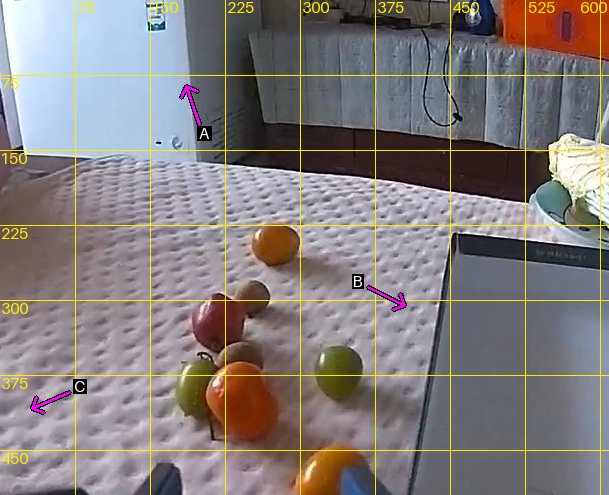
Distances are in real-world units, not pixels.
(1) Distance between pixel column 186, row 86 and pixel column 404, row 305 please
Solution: The distance is about 164.3 cm.
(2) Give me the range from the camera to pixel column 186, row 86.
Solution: It's about 191.4 cm away.
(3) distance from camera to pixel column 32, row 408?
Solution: Depth: 33.0 cm.
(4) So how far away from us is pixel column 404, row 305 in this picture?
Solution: 43.3 cm or so.
